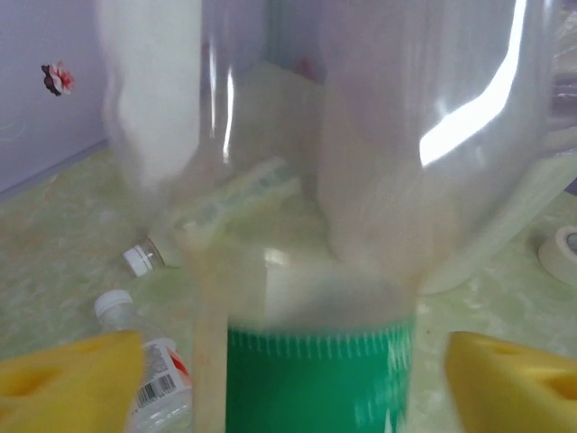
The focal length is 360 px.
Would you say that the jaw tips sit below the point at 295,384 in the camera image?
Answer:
No.
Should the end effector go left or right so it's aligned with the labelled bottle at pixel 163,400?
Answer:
The labelled bottle at pixel 163,400? left.
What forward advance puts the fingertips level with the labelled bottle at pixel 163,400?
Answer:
Estimated 8.9 cm.
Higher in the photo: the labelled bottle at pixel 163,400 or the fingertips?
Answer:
In the photo, the fingertips appear higher than the labelled bottle at pixel 163,400.
